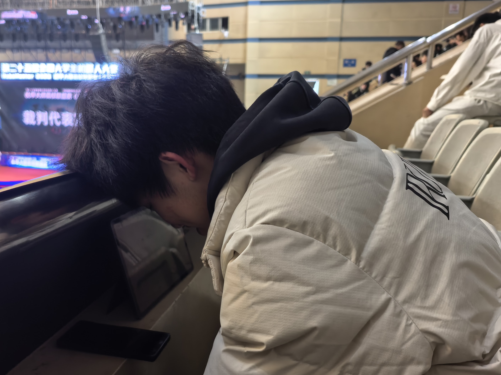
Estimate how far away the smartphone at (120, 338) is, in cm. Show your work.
Edge pixels: (64, 333), (164, 348)
Real span parallel to the image plane ≈ 16.0 cm
Apparent span = √((164 - 64)² + (348 - 333)²) = 101 px
Focal length ≈ 500 px
Depth = focal length × real span / apparent span = 500 × 16.0 / 101 = 79.2 cm
